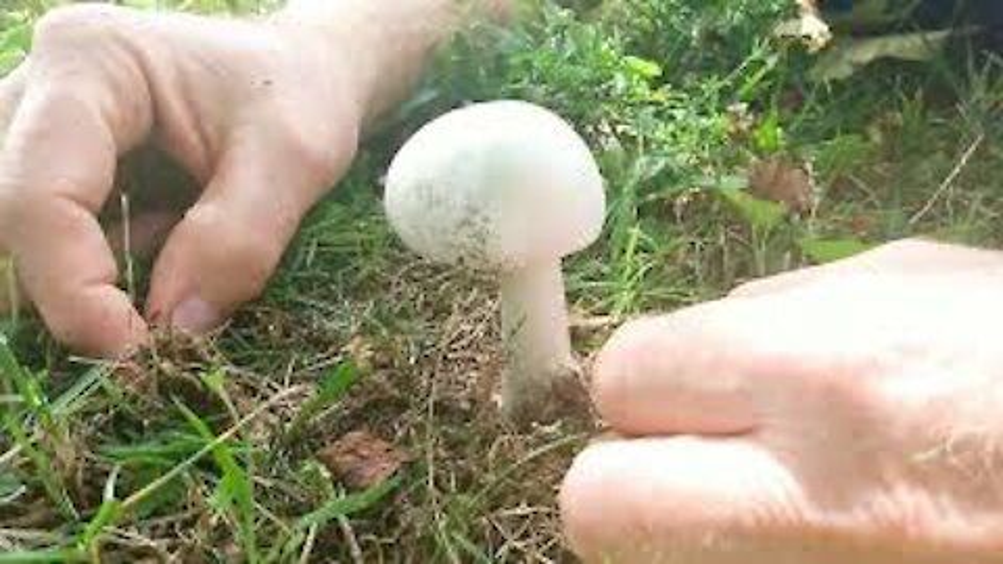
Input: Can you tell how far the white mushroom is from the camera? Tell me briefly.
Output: 0.803 m from the camera.
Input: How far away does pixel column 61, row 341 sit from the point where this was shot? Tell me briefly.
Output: Close to 0.892 m.
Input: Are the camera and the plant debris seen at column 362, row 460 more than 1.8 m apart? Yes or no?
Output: No.
